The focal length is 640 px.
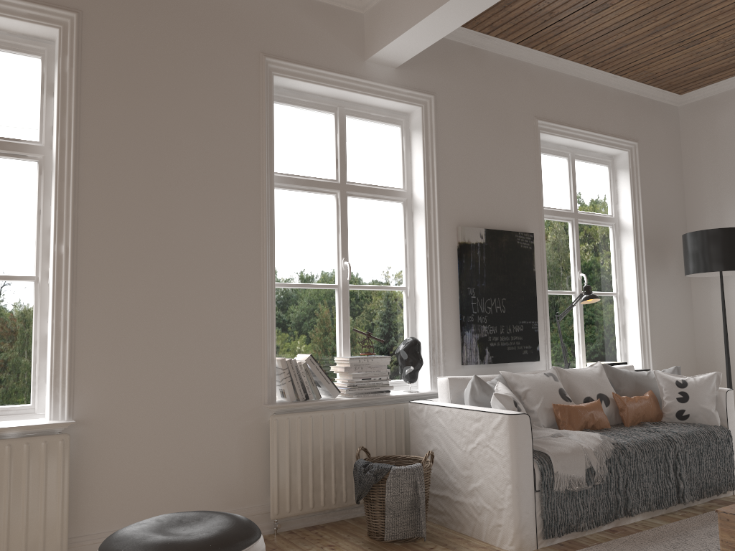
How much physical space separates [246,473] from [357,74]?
2.41 meters

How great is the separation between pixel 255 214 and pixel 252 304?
0.49 meters

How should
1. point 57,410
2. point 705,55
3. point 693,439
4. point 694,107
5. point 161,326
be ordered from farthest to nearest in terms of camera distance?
point 694,107 → point 705,55 → point 693,439 → point 161,326 → point 57,410

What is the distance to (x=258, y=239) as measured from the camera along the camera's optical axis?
346 centimetres

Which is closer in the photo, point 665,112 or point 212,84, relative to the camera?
point 212,84

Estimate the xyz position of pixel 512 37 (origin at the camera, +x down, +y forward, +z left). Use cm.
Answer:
(-168, 449, -102)

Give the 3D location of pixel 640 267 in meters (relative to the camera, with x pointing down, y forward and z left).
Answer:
(-0.06, 5.26, -2.26)

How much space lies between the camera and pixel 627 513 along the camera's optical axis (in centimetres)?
332

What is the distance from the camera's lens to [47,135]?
123 inches

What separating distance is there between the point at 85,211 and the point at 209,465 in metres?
1.38

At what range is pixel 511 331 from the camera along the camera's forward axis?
4.34 metres

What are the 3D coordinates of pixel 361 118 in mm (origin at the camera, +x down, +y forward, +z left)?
(-1022, 4129, 40)

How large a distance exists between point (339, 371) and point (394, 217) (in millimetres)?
1116

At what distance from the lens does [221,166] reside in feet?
11.1

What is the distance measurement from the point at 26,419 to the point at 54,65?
171cm

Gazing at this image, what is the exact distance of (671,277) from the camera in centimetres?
545

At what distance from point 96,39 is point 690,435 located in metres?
3.87

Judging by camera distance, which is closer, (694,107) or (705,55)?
(705,55)

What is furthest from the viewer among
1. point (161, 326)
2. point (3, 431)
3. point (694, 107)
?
point (694, 107)

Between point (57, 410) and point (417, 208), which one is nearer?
point (57, 410)

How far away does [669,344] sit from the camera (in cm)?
535

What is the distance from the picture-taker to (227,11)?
349 centimetres

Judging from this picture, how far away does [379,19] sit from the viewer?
3829mm
